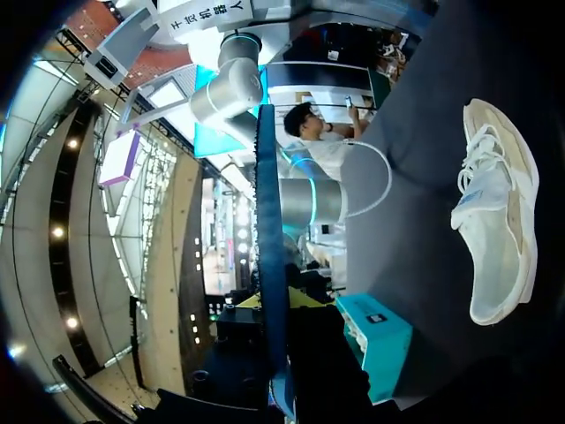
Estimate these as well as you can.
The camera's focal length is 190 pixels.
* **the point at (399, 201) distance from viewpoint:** 45.1 centimetres
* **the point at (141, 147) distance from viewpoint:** 374.5 centimetres
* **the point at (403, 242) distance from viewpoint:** 43.2 centimetres
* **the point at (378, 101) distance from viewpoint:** 96.7 centimetres
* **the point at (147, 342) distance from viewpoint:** 346.8 centimetres
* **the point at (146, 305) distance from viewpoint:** 391.6 centimetres
